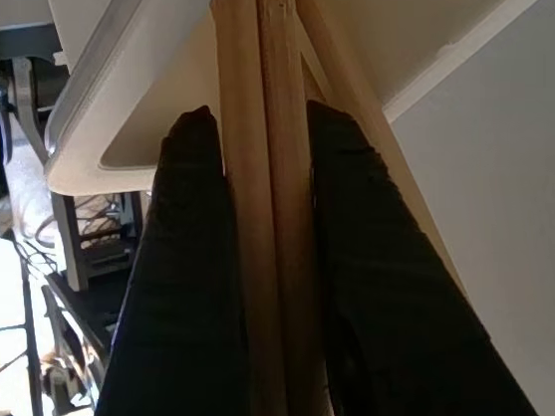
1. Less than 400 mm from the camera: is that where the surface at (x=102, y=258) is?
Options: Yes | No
No
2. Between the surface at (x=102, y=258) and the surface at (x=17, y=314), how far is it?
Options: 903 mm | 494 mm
903 mm
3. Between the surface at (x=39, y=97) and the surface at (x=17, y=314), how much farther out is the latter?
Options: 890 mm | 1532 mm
890 mm
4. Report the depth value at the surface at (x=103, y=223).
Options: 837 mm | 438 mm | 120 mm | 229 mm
837 mm
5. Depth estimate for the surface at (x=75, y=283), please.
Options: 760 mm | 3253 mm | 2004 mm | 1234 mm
760 mm
